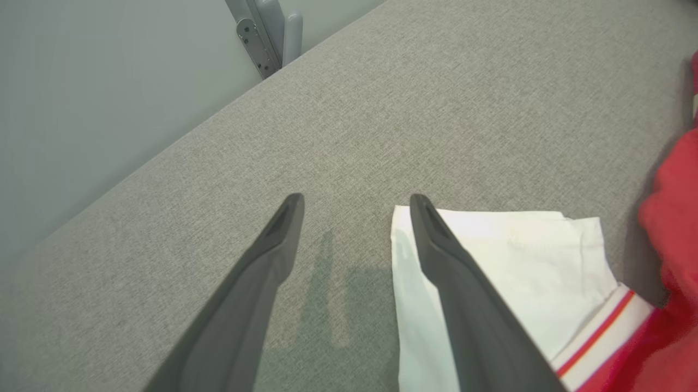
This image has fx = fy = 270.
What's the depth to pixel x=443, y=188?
~19 centimeters
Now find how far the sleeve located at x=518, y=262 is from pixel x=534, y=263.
~1 centimeter
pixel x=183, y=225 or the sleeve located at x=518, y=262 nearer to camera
The sleeve located at x=518, y=262
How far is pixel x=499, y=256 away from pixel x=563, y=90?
~15 centimeters
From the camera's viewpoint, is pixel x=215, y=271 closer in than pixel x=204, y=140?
Yes
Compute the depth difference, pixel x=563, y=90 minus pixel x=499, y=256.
~4 centimeters
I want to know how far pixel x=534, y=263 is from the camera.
~16 centimeters
